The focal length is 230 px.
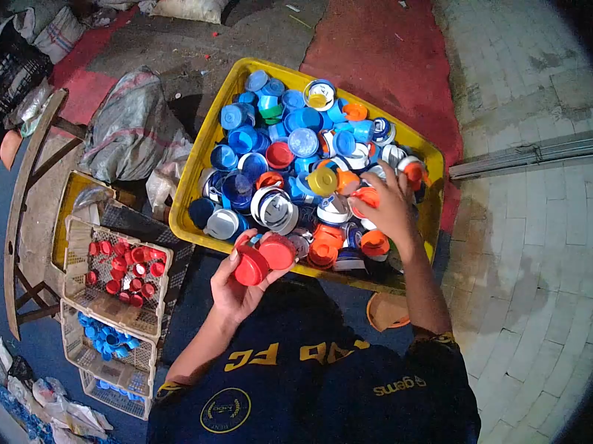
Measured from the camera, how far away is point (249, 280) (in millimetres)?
327

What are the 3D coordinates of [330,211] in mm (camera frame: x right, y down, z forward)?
(65, -20, 433)

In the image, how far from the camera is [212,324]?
338 mm

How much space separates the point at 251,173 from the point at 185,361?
39.6 cm

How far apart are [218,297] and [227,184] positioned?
22.9 cm

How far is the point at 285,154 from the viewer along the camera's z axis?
472mm

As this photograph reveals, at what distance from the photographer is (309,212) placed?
0.467 meters

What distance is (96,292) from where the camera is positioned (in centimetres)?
67.8

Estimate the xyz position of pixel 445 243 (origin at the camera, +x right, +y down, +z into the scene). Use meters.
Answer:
(1.404, 0.199, 1.796)

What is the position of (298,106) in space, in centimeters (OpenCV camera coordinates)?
(1.0, -28.2, 50.3)

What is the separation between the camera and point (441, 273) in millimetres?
1733

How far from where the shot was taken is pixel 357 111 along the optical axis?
476mm

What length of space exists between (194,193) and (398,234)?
403mm

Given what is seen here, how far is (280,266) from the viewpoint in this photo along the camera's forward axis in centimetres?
33.4

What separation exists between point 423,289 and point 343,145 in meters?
0.349

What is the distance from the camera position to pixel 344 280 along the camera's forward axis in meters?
0.462
